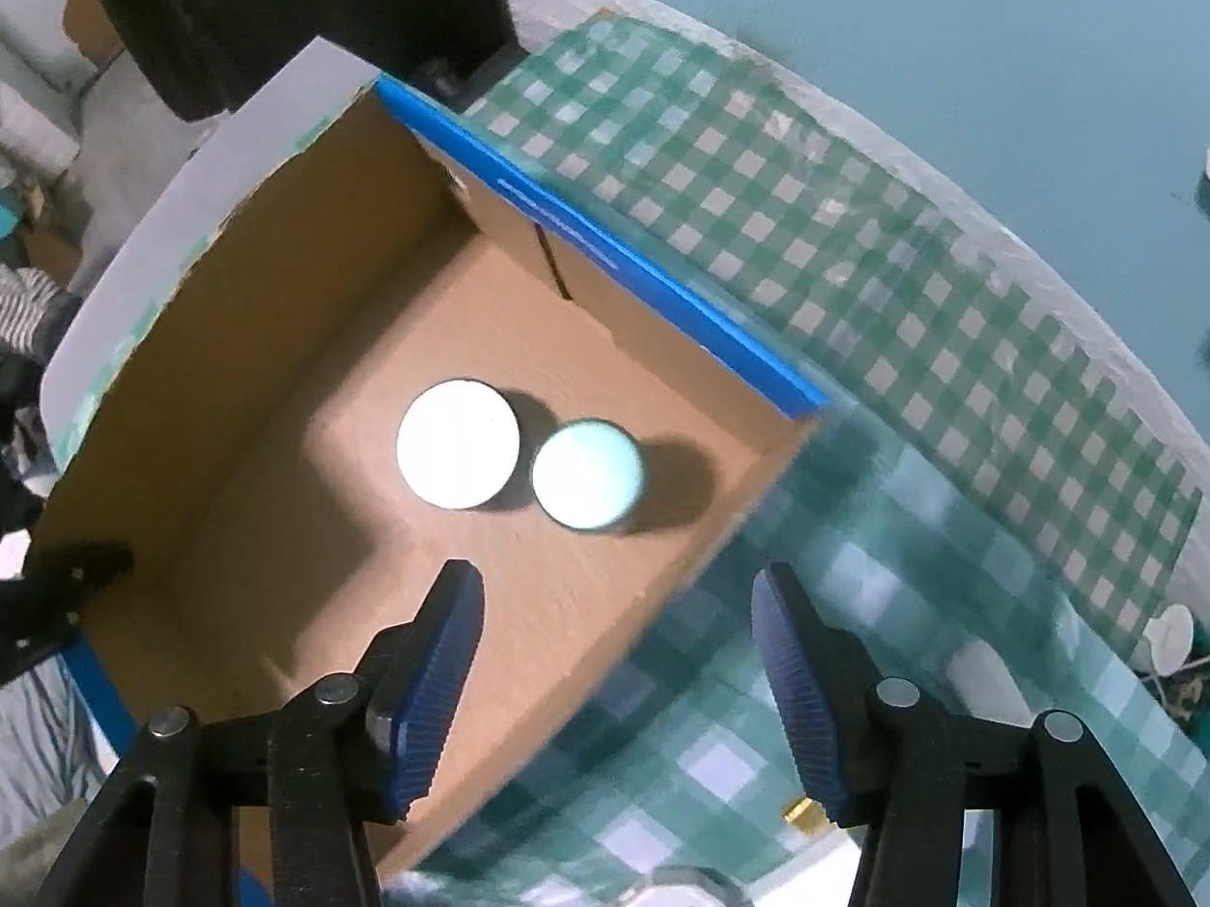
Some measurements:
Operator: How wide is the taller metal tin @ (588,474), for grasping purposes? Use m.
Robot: 0.04 m
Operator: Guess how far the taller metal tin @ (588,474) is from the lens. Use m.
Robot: 0.22 m
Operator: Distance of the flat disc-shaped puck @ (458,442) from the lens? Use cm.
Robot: 26 cm
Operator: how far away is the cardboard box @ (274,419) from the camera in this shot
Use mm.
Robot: 304 mm
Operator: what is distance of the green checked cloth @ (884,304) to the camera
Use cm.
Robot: 63 cm
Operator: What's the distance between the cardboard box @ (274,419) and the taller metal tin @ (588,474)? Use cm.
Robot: 20 cm
